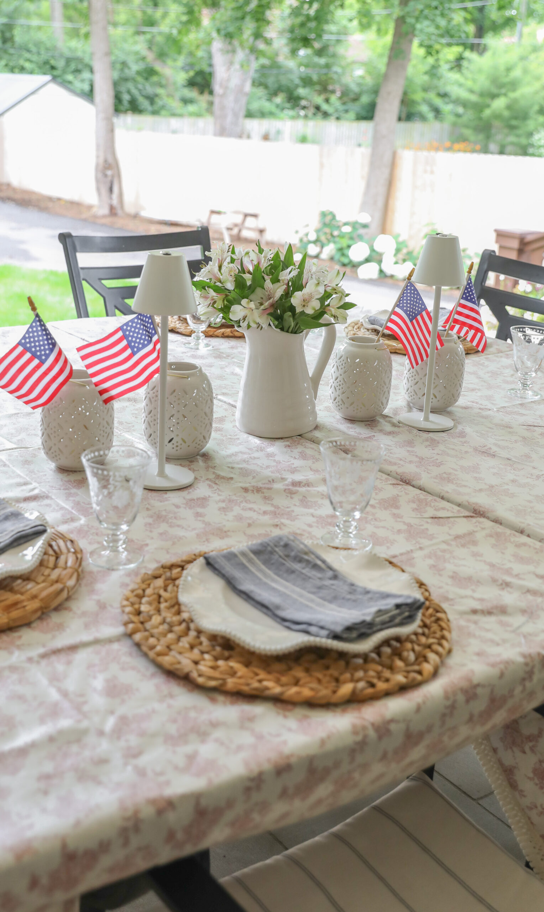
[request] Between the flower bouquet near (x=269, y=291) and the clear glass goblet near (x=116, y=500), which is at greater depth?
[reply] The flower bouquet sits farther back.
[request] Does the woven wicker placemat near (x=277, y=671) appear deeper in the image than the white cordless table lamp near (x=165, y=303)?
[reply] no
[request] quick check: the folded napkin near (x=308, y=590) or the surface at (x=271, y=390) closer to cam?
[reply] It's the folded napkin near (x=308, y=590).
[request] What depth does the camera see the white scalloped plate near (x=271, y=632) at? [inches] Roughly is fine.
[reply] 57 in, roughly.
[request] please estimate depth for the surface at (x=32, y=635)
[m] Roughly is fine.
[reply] Around 1.47 m.
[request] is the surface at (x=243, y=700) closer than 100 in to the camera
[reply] yes
